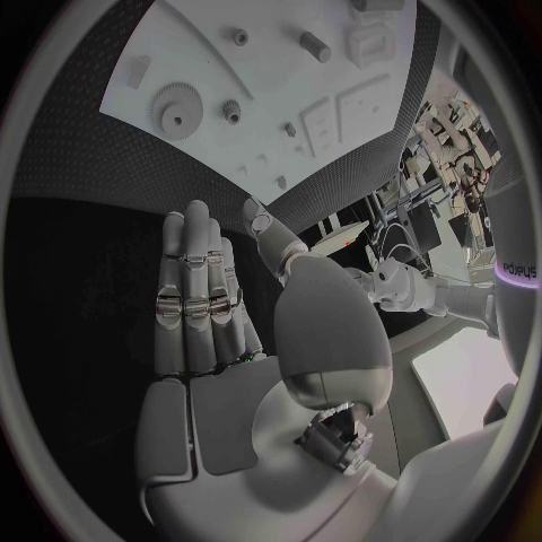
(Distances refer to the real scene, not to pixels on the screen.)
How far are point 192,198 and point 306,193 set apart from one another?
32.7cm

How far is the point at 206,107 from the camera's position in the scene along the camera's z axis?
0.133 metres

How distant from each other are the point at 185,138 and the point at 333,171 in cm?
37.1

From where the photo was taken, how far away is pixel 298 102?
0.164 metres

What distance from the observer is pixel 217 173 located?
0.242 m

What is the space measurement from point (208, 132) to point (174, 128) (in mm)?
48

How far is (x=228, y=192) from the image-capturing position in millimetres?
304

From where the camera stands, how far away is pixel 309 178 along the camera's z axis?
0.368 meters

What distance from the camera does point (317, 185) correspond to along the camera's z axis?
41.2 centimetres

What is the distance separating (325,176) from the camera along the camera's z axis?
0.382m

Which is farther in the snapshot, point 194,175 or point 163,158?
point 194,175

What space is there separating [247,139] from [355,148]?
0.916 ft

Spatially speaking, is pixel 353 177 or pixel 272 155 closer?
pixel 272 155

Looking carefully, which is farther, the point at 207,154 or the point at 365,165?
the point at 365,165

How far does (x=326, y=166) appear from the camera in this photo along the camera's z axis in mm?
339

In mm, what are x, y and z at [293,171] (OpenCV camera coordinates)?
(60, -180, 314)

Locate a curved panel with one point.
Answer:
[523,272]

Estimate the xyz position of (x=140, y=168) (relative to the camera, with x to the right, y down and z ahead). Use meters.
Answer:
(-0.182, -0.117, 0.155)
